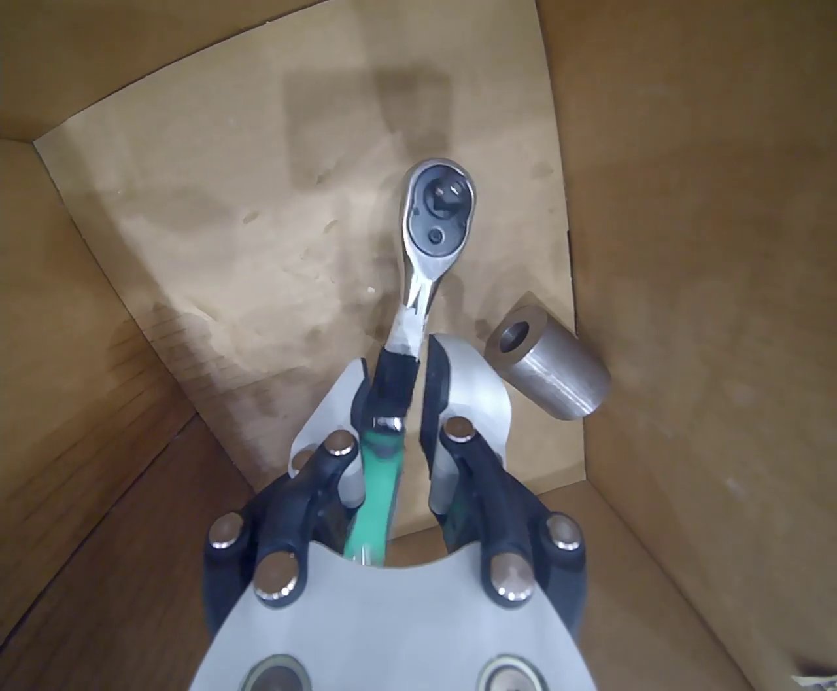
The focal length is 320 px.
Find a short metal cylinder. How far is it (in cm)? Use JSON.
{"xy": [548, 368], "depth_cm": 14.9}
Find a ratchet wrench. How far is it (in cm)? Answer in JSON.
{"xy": [437, 216], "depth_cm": 12.3}
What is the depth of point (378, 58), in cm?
12.4
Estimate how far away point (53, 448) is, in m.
0.109
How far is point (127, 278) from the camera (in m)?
0.151
